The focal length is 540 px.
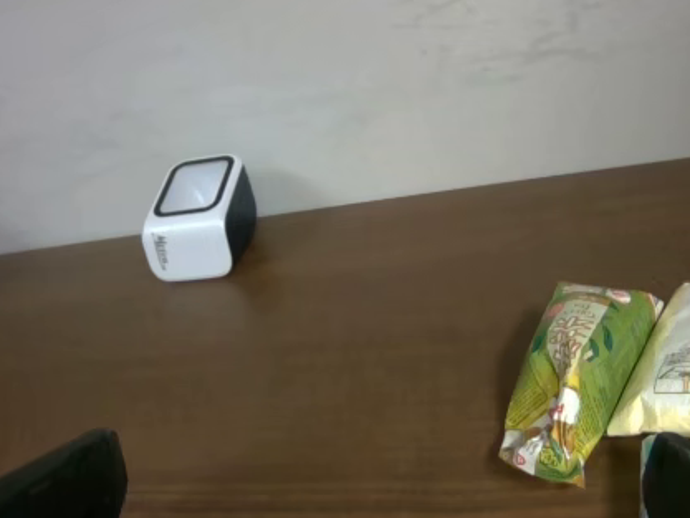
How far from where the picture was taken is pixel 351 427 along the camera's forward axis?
33.4 cm

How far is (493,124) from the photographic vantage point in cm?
57.1

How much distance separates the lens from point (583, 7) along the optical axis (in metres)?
0.50

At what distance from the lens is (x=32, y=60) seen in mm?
610

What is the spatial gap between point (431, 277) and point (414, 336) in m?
0.08

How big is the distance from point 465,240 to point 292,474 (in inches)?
11.04

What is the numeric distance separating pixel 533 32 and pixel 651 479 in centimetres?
52.2

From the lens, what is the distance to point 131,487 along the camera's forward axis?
13.10 inches

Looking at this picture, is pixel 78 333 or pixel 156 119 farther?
pixel 156 119

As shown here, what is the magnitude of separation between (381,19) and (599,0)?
211mm

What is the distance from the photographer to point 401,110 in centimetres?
57.8

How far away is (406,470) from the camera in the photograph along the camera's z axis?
296 millimetres

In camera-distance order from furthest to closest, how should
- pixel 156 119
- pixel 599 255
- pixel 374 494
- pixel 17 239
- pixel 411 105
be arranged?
pixel 17 239 → pixel 156 119 → pixel 411 105 → pixel 599 255 → pixel 374 494

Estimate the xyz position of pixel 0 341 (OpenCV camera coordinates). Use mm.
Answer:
(-325, 79, 529)

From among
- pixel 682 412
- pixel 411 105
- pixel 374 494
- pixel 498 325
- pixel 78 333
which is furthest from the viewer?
pixel 411 105

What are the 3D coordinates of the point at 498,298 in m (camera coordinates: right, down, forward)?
(0.122, 0.031, 0.415)

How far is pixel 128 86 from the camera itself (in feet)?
2.00

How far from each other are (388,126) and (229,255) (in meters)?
0.22

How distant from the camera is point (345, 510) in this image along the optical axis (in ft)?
0.93

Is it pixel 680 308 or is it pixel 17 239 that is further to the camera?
pixel 17 239

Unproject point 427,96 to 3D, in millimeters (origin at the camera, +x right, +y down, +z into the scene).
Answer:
(89, -172, 567)

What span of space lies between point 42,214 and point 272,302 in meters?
0.40
